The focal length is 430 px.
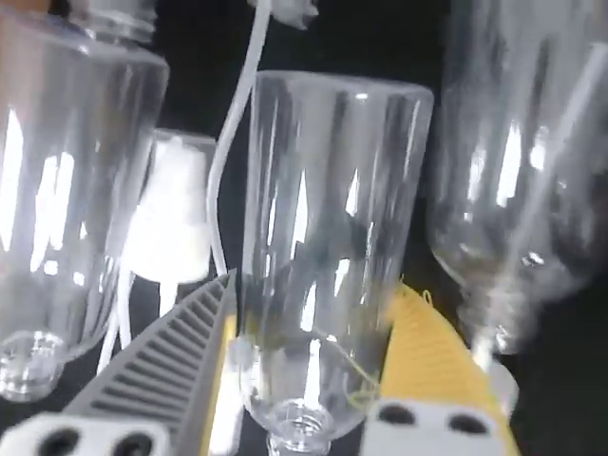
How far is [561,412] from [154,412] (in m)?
0.14

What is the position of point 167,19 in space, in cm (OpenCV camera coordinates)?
(-3.9, -6.3, 13.3)

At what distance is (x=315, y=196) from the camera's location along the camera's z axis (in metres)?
0.12

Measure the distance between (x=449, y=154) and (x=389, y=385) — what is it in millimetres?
69

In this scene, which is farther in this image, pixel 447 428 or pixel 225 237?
pixel 225 237

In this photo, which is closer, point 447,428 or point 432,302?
point 447,428

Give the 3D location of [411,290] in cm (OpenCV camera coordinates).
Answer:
(4.1, 2.3, 14.8)

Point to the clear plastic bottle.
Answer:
(332, 171)

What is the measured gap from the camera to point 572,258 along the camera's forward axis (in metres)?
0.14

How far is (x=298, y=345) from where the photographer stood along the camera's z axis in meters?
0.13

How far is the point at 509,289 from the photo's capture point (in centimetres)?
13.9

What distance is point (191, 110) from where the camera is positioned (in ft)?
0.46

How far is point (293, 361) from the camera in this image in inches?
5.06

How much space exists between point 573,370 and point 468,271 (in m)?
0.05

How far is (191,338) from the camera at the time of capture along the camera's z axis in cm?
12.3

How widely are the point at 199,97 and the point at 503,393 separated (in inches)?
5.61

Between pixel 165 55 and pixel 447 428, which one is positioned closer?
pixel 447 428

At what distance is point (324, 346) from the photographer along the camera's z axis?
126mm
